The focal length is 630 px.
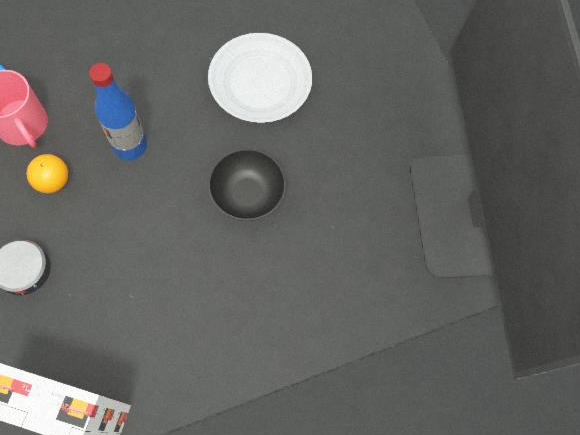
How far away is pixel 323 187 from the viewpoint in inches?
42.82

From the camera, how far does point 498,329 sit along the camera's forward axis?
189.3cm

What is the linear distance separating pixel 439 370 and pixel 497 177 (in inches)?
41.30

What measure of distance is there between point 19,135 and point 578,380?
164.9 centimetres

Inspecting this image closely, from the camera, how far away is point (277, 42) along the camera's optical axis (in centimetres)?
116.1

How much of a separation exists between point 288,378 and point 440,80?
24.20 inches

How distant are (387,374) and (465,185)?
0.896m

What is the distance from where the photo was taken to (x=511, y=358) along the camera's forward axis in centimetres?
92.5

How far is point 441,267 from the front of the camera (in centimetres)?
104.0

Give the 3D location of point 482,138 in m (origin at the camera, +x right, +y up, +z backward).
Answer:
(0.300, 0.124, -0.978)

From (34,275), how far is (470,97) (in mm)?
749

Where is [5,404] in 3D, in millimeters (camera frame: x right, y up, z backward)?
(-336, -221, -739)

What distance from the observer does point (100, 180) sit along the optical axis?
1.069 metres

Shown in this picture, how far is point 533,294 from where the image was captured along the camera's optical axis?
2.759 ft

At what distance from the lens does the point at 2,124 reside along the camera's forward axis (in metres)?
1.011

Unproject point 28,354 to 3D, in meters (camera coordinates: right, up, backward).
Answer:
(-0.404, -0.211, -0.965)

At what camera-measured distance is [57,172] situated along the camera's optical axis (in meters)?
1.015
